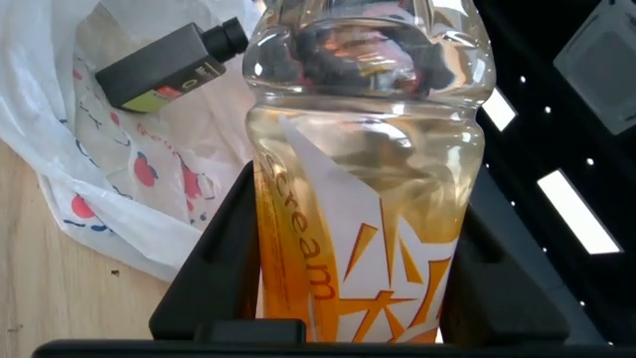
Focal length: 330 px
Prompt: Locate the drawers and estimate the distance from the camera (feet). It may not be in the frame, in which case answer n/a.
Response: n/a

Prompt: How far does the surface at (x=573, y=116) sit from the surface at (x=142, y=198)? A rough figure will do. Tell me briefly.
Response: ~11 ft

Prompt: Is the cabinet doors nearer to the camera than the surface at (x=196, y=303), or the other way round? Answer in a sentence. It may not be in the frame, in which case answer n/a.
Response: n/a

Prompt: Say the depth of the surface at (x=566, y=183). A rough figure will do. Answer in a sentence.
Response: That's 10 ft.

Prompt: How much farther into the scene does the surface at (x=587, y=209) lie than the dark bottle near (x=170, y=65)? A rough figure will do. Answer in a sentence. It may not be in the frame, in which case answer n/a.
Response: I'd say 9 ft.

